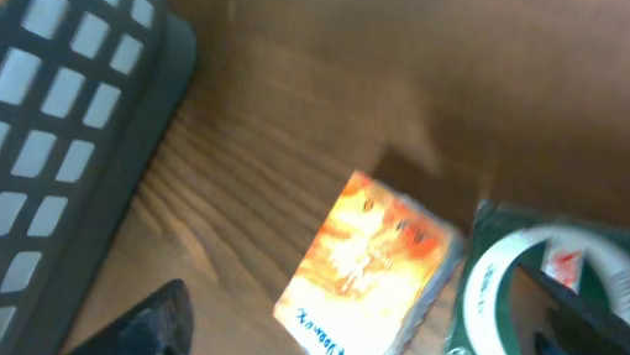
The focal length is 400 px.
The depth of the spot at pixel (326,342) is 16.0 centimeters.
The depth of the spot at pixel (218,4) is 29.2 centimeters.
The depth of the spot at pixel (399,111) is 19.6 centimeters.
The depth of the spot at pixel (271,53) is 25.2 centimeters.
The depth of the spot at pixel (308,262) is 17.4 centimeters.
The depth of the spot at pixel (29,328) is 27.0 centimeters.
